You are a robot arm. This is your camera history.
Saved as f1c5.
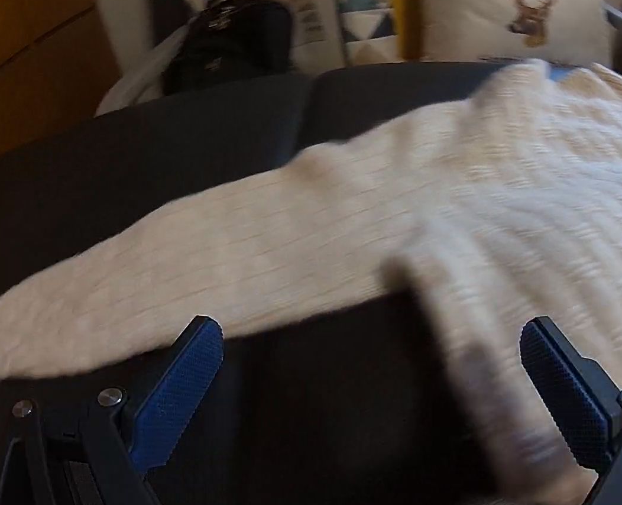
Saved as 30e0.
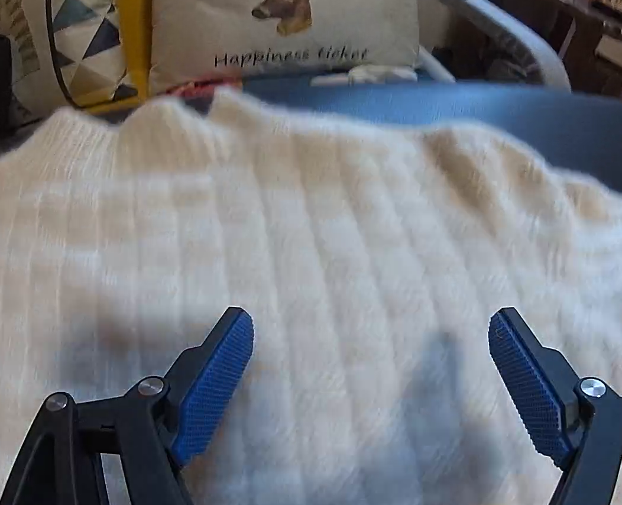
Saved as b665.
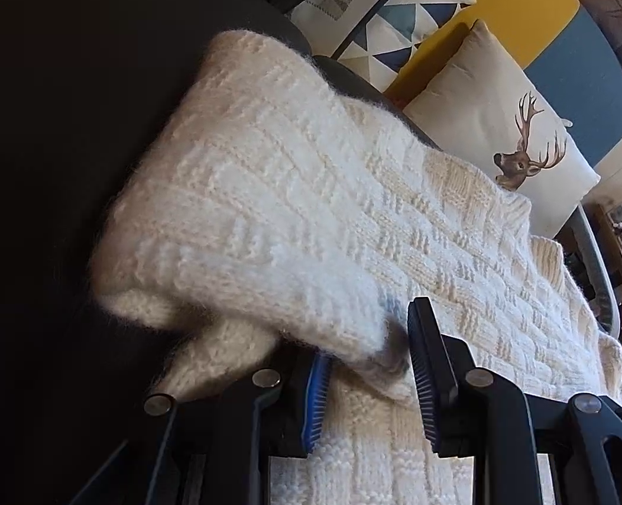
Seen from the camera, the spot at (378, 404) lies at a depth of 12.2 centimetres.
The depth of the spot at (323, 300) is 10.2 centimetres.
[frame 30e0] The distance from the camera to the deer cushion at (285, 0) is 48.1 centimetres.
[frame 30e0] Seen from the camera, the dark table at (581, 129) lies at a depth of 24.3 centimetres.
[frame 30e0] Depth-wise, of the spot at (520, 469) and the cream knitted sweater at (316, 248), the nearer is the spot at (520, 469).
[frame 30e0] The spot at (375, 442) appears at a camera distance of 11.4 centimetres.
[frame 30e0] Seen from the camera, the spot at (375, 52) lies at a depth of 57.6 centimetres.
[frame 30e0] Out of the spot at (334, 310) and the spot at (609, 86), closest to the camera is the spot at (334, 310).
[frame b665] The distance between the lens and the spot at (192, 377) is 9.3 centimetres.
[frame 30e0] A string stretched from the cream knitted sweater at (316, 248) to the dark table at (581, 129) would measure 27.2 centimetres.
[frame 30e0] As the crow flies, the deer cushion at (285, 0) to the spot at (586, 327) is 59.0 centimetres.
